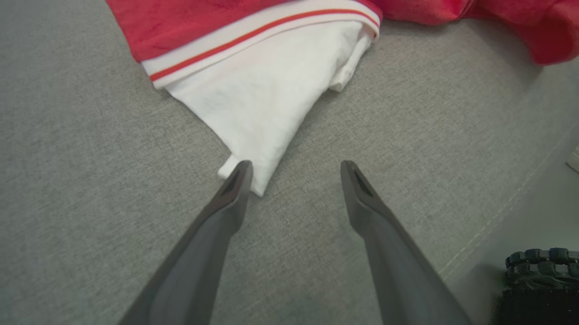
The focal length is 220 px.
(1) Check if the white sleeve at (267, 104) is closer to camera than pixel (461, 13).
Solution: Yes
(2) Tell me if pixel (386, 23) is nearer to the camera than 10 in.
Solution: Yes
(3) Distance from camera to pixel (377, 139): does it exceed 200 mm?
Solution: No
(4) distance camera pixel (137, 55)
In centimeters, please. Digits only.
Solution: 11.7
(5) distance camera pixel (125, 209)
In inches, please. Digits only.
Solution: 4.1
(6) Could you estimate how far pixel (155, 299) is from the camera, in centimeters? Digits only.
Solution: 5.2
